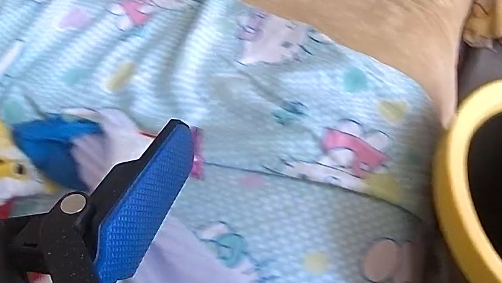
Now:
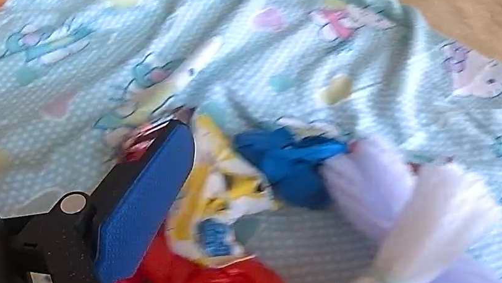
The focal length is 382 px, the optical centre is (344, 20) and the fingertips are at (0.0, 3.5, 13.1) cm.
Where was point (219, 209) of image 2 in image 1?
out of view
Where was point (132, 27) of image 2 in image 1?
out of view
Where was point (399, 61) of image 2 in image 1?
[184, 38]
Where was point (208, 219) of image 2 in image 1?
out of view
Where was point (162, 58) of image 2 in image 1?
out of view
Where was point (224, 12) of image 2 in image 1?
[33, 18]
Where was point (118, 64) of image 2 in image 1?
out of view
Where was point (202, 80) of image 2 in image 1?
[7, 83]
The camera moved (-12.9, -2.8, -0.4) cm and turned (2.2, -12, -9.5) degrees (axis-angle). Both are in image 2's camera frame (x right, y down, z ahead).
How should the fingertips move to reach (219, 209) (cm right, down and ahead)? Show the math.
Same point in image 1: out of view, so can't triangulate
Depth ≈ 15.3 cm
Right of the camera ≈ -5.7 cm
Down from the camera ≈ 8.6 cm
Offset = (right, down, depth) − fingertips = (-5.7, 8.6, 15.3) − (0.0, 3.5, 13.1) = (-5.7, 5.1, 2.2) cm
Would the fingertips close on that exact spot? no
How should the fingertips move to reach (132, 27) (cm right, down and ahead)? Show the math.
Same point in image 1: out of view, so can't triangulate
Depth ≈ 31.2 cm
Right of the camera ≈ -19.4 cm
Down from the camera ≈ 0.6 cm
Offset = (right, down, depth) − fingertips = (-19.4, 0.6, 31.2) − (0.0, 3.5, 13.1) = (-19.4, -2.9, 18.1) cm
Would the fingertips close on that exact spot? no
